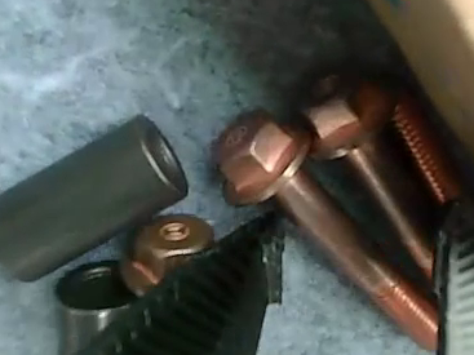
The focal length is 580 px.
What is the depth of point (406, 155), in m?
0.12
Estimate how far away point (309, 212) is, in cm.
11.9
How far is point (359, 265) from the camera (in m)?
0.12
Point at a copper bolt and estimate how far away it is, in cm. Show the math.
Position in the image: (172, 239)
Endpoints: (122, 276), (201, 220)
Size in pixels = sqrt((201 - 122)**2 + (276 - 220)**2) = 97 px
True size ~ 1.9 cm
Depth = focal length * true size / size in pixels = 580 * 1.9 / 97 = 11.4 cm
